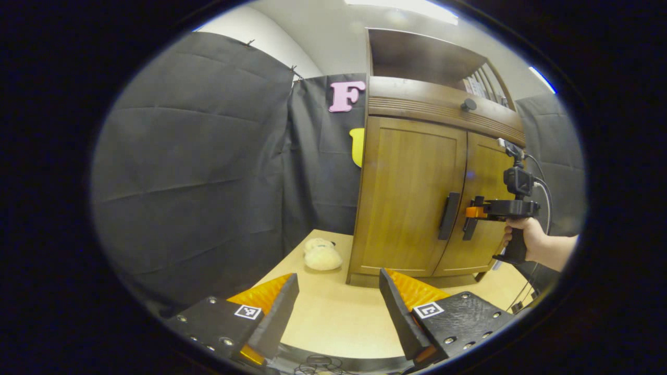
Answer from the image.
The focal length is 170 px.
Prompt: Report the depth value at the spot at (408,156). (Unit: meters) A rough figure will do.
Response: Estimated at 0.37 m.

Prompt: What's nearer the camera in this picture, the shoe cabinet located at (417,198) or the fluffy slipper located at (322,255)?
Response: I'd say the shoe cabinet.

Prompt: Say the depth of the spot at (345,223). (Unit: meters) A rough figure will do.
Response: Looks like 1.10 m.

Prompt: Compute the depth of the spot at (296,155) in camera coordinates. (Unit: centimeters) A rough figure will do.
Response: 115 cm.

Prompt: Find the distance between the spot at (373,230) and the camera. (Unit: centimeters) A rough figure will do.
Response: Roughly 43 cm.

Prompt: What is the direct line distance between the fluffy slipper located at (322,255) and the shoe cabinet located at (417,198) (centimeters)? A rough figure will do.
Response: I get 40 cm.

